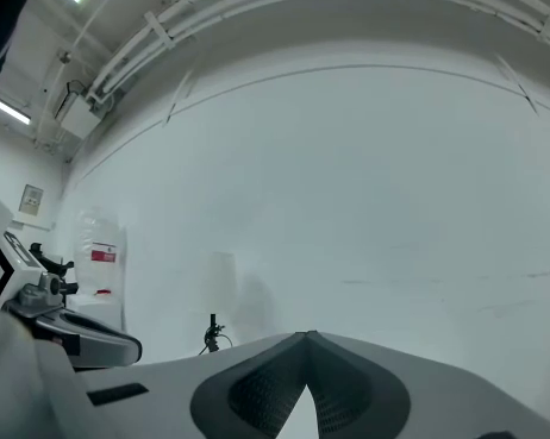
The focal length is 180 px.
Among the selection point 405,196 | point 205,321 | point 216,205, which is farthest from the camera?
point 216,205

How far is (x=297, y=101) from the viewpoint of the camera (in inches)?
31.77

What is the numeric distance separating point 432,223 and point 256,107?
3.145 ft

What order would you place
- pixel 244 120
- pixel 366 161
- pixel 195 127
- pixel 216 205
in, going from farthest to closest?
pixel 195 127
pixel 244 120
pixel 216 205
pixel 366 161

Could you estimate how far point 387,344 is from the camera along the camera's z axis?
0.390 meters

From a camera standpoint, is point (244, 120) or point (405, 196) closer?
point (405, 196)

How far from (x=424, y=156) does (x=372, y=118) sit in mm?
268

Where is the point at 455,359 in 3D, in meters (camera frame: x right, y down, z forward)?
(0.540, 0.433, 0.277)

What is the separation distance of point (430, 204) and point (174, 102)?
1755 mm

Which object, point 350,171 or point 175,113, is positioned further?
point 175,113

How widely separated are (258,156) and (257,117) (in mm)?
254

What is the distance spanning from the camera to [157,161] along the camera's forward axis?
1.110 meters

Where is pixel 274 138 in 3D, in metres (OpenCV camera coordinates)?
(-0.011, -0.356, 0.778)

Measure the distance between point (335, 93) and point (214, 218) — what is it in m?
0.791

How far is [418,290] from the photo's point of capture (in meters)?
0.402

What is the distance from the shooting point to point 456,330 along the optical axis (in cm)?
31.0

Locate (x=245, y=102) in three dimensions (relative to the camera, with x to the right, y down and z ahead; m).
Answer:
(-0.180, -0.645, 0.942)

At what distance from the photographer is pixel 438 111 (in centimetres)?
53.2

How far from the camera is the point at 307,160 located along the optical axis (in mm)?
682

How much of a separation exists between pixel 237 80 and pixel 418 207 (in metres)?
1.278

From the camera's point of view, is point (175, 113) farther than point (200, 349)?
Yes

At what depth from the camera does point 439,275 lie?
1.268 ft

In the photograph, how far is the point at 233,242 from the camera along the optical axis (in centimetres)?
69.9
